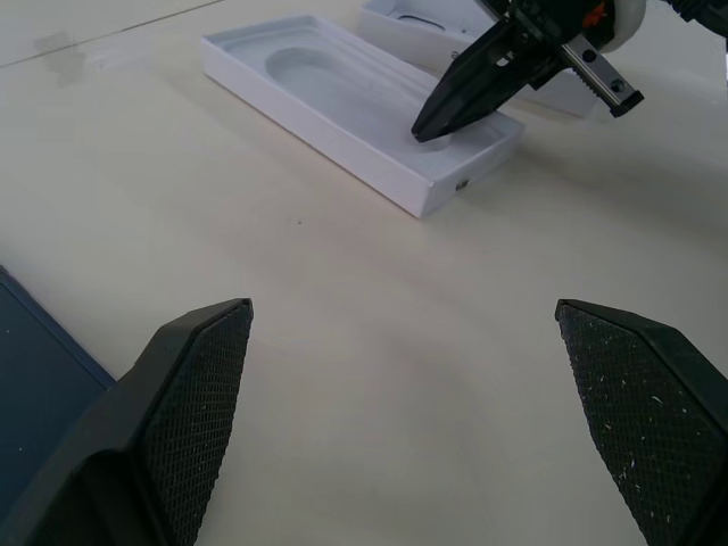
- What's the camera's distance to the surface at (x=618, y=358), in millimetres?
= 79
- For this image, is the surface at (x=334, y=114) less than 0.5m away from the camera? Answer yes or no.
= yes
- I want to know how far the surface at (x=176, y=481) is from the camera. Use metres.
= 0.063
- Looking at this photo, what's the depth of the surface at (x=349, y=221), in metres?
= 0.211
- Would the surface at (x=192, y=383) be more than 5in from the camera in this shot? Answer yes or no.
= no
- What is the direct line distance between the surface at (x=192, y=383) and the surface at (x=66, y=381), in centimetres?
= 9.6
